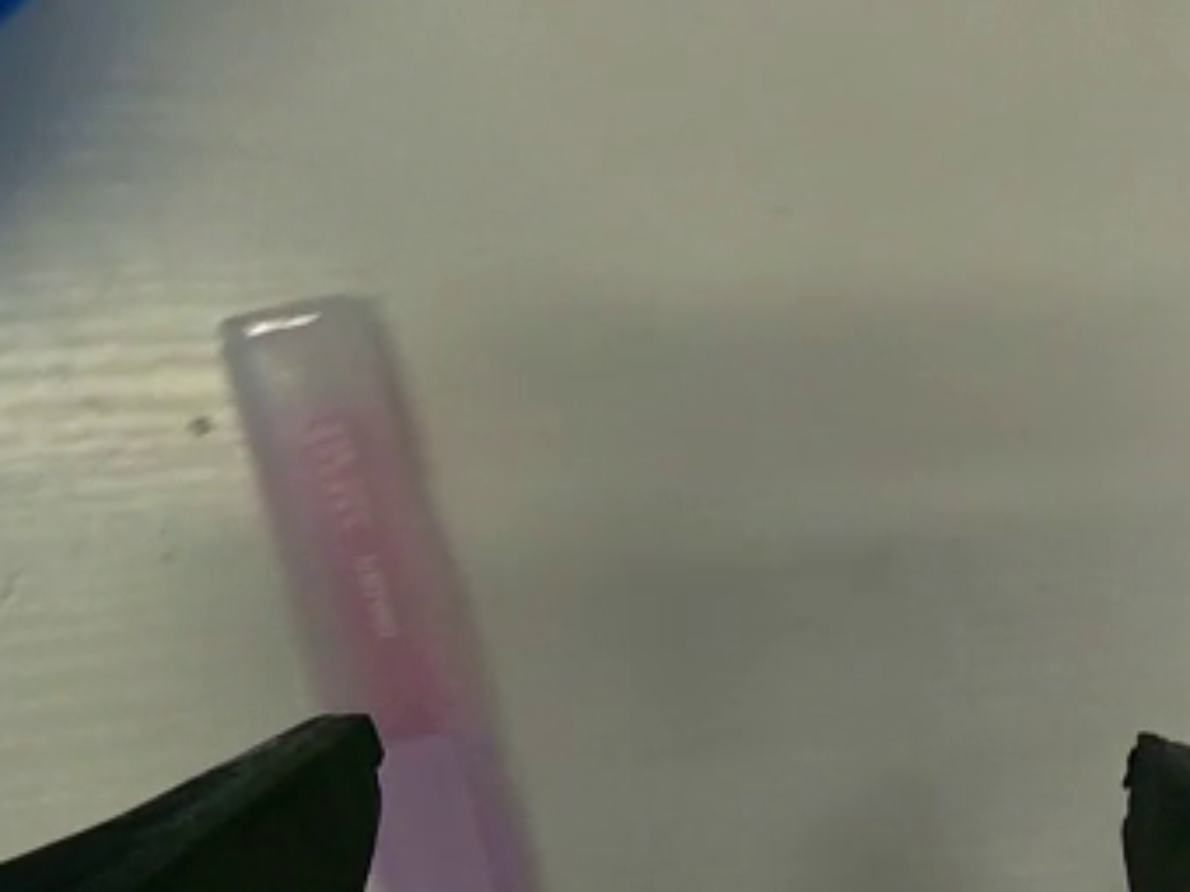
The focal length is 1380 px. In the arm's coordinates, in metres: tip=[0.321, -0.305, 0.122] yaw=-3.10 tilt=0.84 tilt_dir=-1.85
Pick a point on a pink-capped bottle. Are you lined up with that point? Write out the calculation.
Pink-capped bottle: pixel (365, 557)
Going straight down, the gripper lands at: (569, 644)
Gap right in the picture: about -0.035 m
Gap up in the picture: about 0.016 m
Picture right, in the arm's axes = (cos(yaw), sin(yaw)) = (cos(-3.10), sin(-3.10)) = (-0.999, -0.042)
Picture up, in the arm's axes = (-sin(yaw), cos(yaw)) = (0.042, -0.999)
Move = gap right * picture right + gap up * picture up = -0.035 * (-0.999, -0.042) + 0.016 * (0.042, -0.999) = (0.036, -0.015) m
New position = tip + move = (0.321, -0.305) + (0.036, -0.015) = (0.357, -0.320) m
Distance to move = sqrt(0.036^2 + (-0.015)^2) = 0.039 m
Lined up (within 0.02 m)? 0.039 >= 0.02, so no
